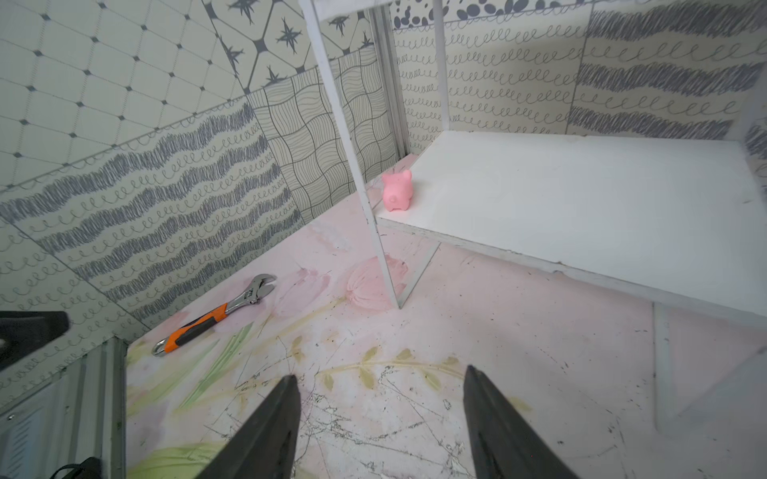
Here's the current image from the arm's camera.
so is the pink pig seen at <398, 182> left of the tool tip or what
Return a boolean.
false
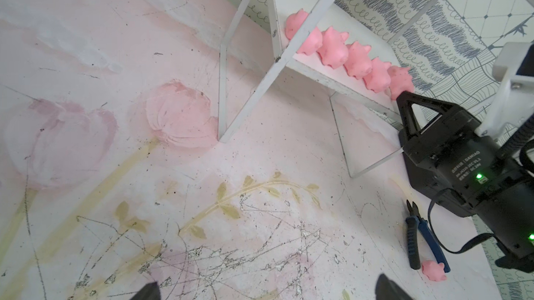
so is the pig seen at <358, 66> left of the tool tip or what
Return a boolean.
false
